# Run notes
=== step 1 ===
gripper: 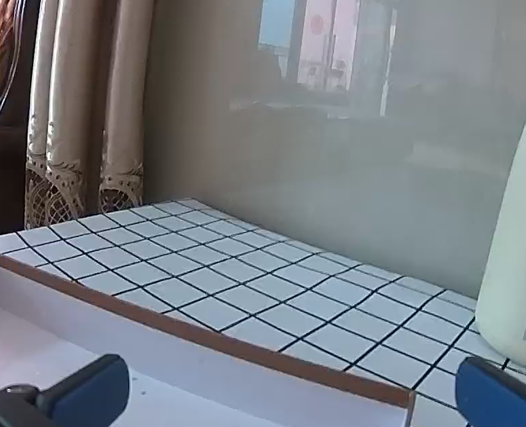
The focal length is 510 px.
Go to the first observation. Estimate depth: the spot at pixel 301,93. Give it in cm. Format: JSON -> {"answer_cm": 60.3}
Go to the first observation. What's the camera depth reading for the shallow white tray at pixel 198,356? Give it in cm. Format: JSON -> {"answer_cm": 28.4}
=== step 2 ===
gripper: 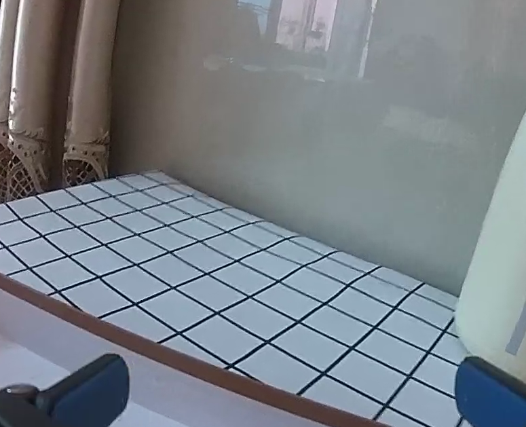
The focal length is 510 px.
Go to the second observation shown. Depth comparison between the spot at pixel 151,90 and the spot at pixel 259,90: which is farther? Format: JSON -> {"answer": "spot at pixel 151,90"}
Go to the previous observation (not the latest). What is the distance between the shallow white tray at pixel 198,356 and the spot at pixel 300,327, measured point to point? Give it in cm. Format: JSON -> {"answer_cm": 13.3}
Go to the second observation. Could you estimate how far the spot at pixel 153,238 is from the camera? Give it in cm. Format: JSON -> {"answer_cm": 48.6}
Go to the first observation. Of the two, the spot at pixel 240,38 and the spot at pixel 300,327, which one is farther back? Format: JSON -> {"answer": "spot at pixel 240,38"}
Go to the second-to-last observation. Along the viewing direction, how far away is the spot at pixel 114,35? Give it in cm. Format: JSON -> {"answer_cm": 67.6}
